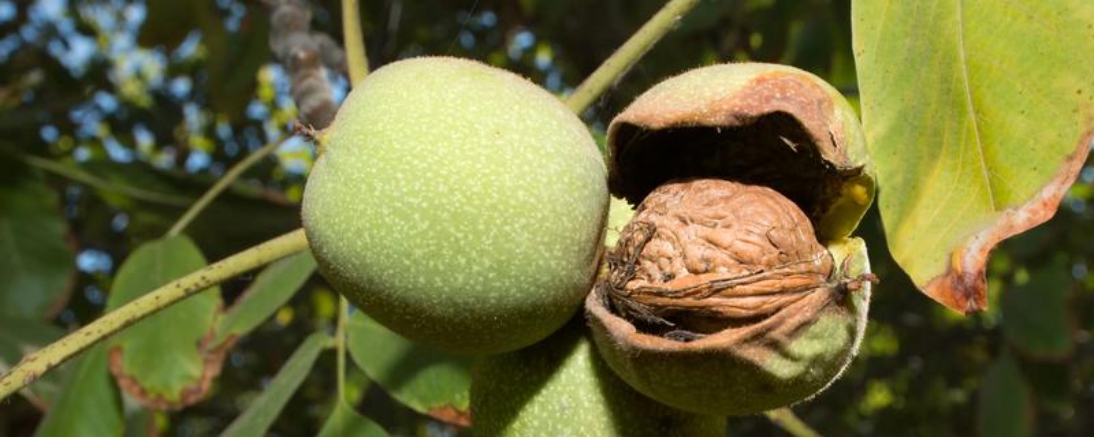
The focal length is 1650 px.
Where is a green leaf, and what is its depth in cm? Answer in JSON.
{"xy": [168, 332], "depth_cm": 41.3}
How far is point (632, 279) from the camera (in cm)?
30.4
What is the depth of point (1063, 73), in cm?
28.8
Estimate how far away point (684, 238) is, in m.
0.30
